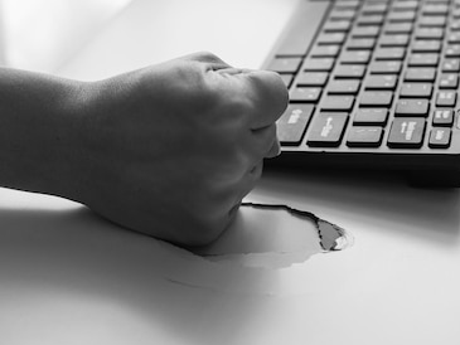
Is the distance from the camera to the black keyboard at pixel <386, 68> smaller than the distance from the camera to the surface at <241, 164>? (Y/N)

N.

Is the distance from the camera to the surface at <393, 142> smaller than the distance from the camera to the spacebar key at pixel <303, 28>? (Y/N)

Y.

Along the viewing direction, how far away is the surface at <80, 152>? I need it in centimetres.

84.0 cm.

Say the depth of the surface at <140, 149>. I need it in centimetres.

82.4 cm.

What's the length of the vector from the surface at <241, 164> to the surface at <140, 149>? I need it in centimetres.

6.1 cm.

